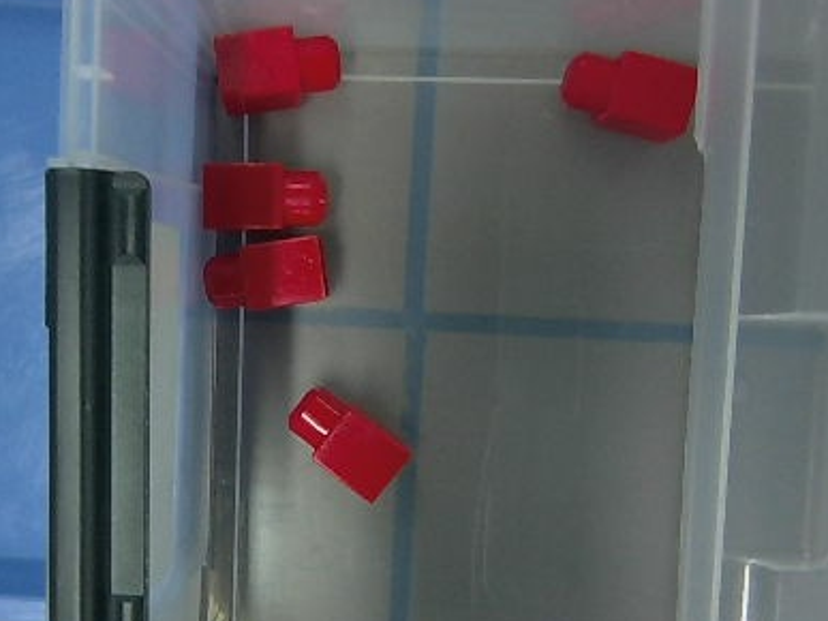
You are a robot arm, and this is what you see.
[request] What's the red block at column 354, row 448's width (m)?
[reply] Around 0.031 meters, I'd say.
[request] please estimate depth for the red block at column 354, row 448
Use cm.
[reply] The red block at column 354, row 448 sits about 46.4 centimeters away.
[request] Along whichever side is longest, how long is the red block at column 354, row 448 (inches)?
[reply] Roughly 2.2 inches.
